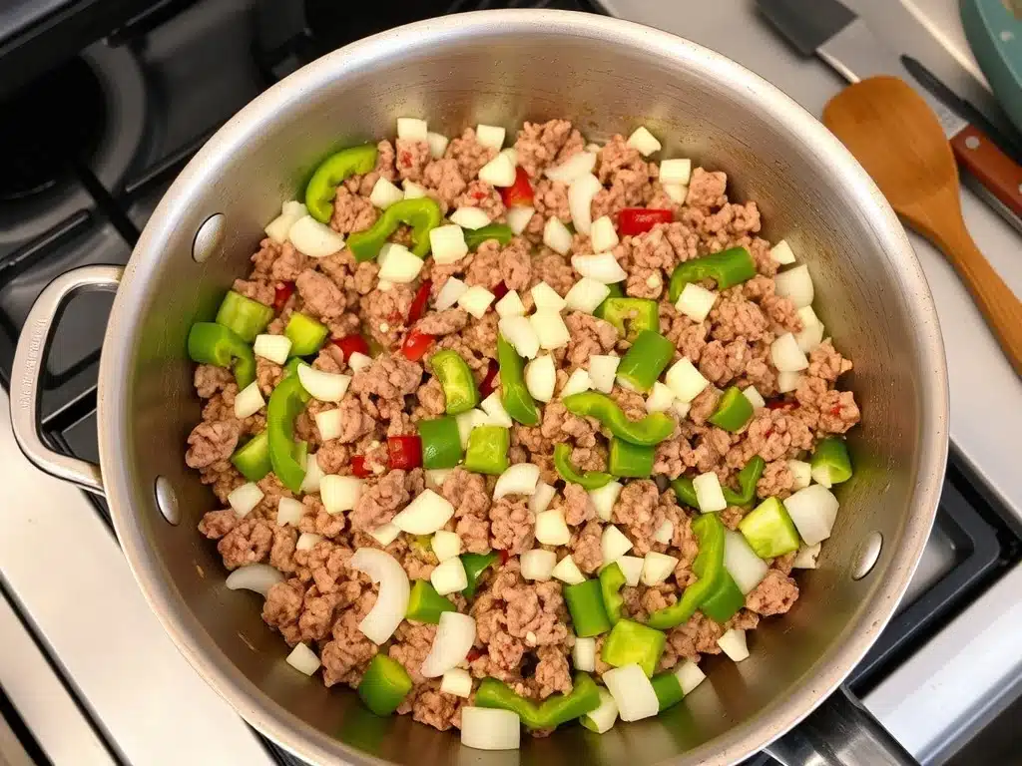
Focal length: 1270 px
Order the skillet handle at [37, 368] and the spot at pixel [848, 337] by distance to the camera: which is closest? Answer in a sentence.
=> Checking the skillet handle at [37, 368] against the spot at pixel [848, 337], the one with less depth is the skillet handle at [37, 368].
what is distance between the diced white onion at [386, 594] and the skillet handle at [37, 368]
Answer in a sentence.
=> Going straight from the diced white onion at [386, 594] to the skillet handle at [37, 368] covers 15.3 cm.
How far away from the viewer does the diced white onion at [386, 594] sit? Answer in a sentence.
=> The camera sees the diced white onion at [386, 594] at a depth of 48.8 cm.
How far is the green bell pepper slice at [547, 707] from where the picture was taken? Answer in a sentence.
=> Judging by eye, the green bell pepper slice at [547, 707] is 48.1 cm from the camera.
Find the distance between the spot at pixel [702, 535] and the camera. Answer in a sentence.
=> The estimated depth of the spot at pixel [702, 535] from the camera is 50.3 cm.
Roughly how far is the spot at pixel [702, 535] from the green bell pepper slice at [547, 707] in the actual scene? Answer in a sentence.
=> Going straight from the spot at pixel [702, 535] to the green bell pepper slice at [547, 707] covers 9.1 cm.
